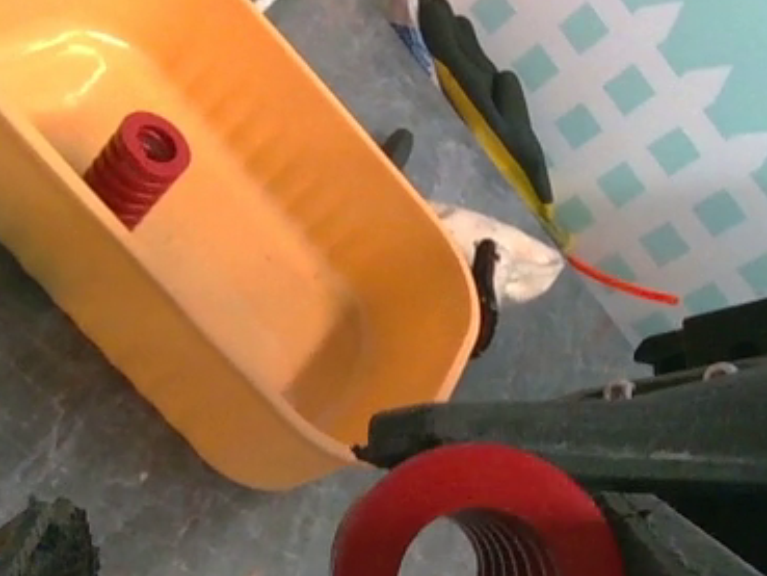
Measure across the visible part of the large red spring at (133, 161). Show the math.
Real size: about 2.6 cm
Edge pixels: (111, 142), (166, 190)
Size in the image = sqrt((166 - 111)^2 + (190 - 142)^2) = 73 px
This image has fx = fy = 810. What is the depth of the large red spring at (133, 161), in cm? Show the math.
Distance from the camera = focal length * real size / size in the image = 810 * 2.6 / 73 = 28.8 cm
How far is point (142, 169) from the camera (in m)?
0.291
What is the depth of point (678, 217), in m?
0.644
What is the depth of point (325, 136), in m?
0.388
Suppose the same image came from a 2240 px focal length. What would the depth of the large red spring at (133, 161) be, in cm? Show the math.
Distance from the camera = focal length * real size / size in the image = 2240 * 2.6 / 73 = 79.8 cm
